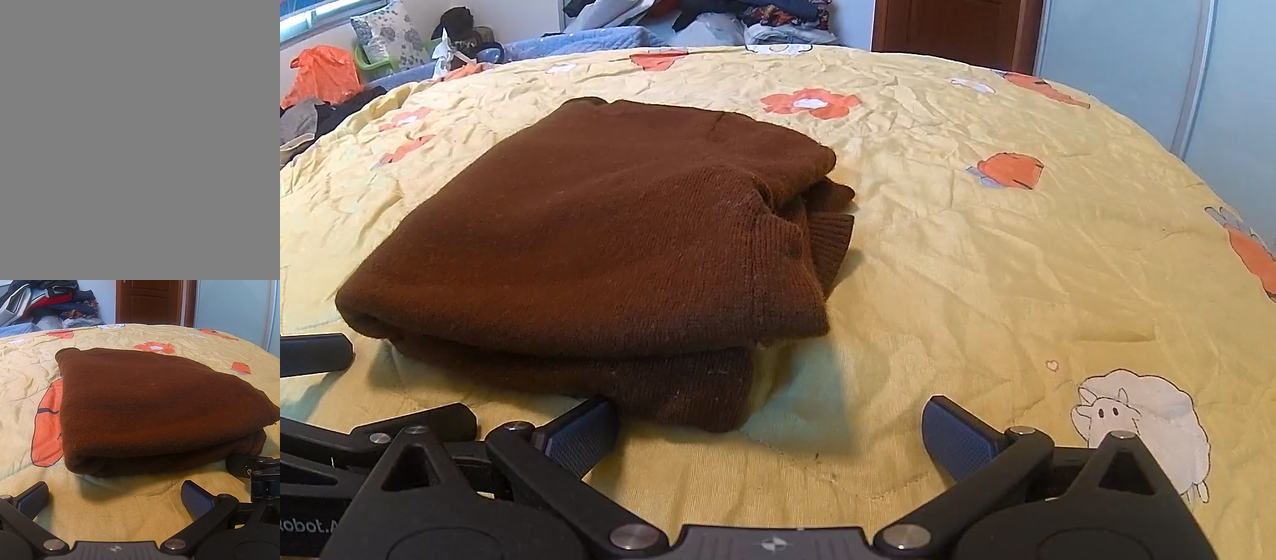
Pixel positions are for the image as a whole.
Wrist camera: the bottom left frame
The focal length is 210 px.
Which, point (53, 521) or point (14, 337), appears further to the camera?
point (14, 337)

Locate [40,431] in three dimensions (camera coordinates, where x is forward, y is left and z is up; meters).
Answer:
(0.190, 0.100, -0.011)

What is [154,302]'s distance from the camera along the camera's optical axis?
2.496m

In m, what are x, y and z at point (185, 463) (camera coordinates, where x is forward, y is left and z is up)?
(0.165, -0.038, -0.035)

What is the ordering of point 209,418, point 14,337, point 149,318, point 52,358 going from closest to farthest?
point 209,418 < point 52,358 < point 14,337 < point 149,318

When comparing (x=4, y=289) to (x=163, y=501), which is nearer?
(x=163, y=501)

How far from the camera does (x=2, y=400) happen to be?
0.236 meters

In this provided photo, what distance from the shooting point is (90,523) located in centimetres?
12.2

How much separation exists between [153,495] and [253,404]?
0.133 m

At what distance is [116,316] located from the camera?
2439mm

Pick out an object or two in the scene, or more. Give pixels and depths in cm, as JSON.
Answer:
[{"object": "pale sliding wardrobe panel", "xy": [236, 295], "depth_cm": 102.7}, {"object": "brown wooden door", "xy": [148, 287], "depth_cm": 235.2}, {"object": "folded brown sweater", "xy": [154, 406], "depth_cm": 17.9}]

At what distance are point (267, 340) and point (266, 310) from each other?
17.3 centimetres

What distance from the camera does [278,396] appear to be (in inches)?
13.00

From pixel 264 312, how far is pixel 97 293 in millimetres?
2066

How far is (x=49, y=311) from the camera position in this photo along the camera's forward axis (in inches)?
68.75

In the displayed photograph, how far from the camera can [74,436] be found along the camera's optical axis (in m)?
0.135

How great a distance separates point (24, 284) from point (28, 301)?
0.227 meters

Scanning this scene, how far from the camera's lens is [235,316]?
1093mm
